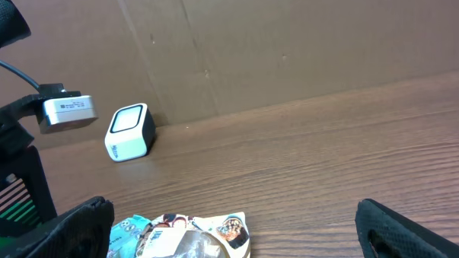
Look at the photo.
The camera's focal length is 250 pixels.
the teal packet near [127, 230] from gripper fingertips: 30 centimetres.
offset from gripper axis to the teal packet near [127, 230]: 15 centimetres left and 20 centimetres down.
